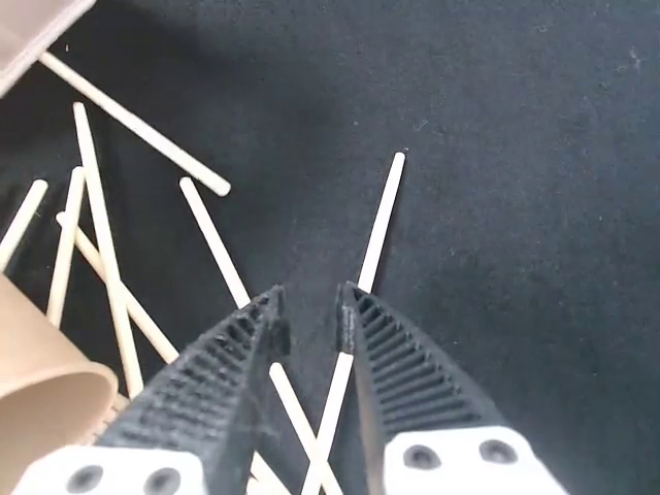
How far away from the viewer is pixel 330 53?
0.770ft

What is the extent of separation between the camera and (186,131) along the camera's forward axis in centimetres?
22.6

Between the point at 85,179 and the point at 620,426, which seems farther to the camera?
the point at 85,179

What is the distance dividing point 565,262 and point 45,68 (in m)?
0.266

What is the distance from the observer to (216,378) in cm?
9.7

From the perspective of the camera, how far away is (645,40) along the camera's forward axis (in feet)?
0.757

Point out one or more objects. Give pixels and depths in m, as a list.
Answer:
- basket (31,31): 0.240 m

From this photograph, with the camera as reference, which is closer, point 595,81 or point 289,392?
point 289,392

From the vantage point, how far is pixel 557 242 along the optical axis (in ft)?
0.664

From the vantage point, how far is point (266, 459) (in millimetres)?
182

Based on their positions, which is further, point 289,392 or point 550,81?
point 550,81

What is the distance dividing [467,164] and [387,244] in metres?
0.054

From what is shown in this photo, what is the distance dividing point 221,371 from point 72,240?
0.147 meters

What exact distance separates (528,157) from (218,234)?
0.145 metres

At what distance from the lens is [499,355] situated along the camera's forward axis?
7.46 inches

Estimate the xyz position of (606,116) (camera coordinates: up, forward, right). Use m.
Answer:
(0.059, 0.219, 0.132)

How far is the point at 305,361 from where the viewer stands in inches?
7.56

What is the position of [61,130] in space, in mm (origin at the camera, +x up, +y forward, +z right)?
(54, 228, -128)
